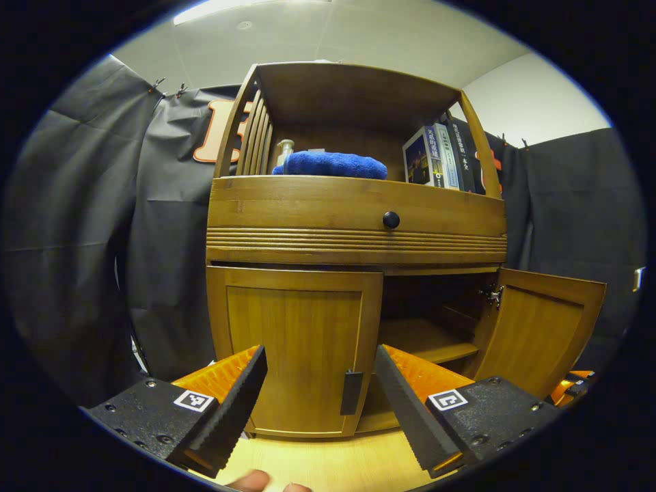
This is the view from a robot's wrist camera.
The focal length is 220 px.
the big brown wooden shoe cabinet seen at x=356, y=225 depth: 30.7 centimeters
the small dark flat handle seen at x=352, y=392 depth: 29.3 centimeters
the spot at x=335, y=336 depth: 31.0 centimeters
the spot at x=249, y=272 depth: 29.2 centimeters
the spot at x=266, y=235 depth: 29.8 centimeters
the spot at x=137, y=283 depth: 44.1 centimeters
